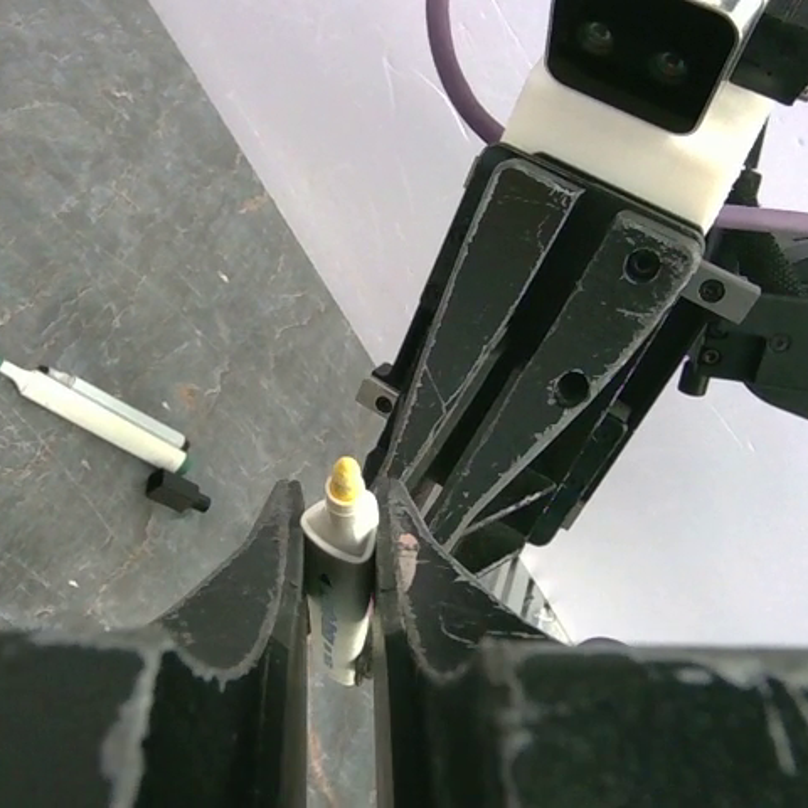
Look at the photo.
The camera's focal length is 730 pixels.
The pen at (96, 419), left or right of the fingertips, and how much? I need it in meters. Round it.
0.12 meters to the left

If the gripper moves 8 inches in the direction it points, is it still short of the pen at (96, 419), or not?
Nope

